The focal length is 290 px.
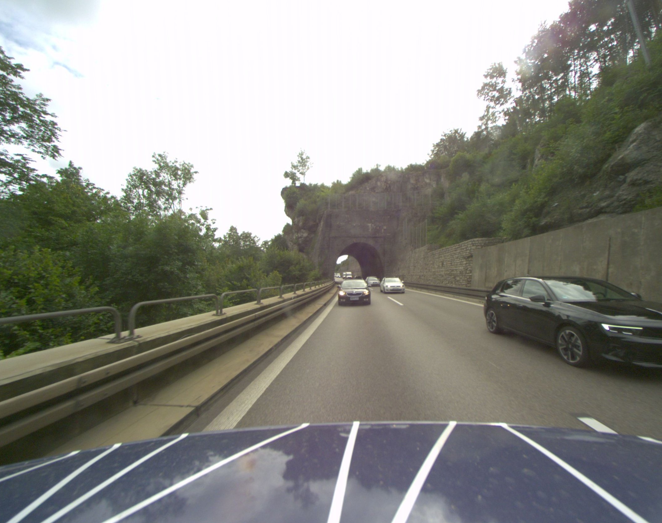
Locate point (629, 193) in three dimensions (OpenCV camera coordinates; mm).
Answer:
(11534, -2649, 10080)

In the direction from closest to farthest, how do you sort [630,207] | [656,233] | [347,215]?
[656,233] < [630,207] < [347,215]

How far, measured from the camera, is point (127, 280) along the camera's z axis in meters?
13.0

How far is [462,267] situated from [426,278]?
9.35m

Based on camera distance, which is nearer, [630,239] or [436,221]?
[630,239]

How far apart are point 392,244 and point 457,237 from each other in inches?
781

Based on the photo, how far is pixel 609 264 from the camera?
7.72 meters

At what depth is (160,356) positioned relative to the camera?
148 inches

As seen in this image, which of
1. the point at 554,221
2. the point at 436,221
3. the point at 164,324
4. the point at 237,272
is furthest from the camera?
the point at 436,221

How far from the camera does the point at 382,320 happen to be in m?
10.5

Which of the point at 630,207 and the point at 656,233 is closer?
the point at 656,233

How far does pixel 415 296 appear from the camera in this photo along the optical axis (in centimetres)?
2141

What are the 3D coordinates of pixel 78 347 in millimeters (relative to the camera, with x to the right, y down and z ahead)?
(-8162, 2840, 10035)

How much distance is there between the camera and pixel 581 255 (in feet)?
29.0

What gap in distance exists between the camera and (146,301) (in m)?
14.1

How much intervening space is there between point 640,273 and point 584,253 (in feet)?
6.78

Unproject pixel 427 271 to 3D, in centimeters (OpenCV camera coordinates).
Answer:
(1030, 103, 2893)

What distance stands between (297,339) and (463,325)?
5.14m

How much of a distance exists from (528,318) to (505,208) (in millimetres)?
29775

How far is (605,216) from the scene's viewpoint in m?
11.2

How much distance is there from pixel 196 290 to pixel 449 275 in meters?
17.7

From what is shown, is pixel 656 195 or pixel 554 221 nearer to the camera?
pixel 656 195

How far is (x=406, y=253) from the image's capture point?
134 feet
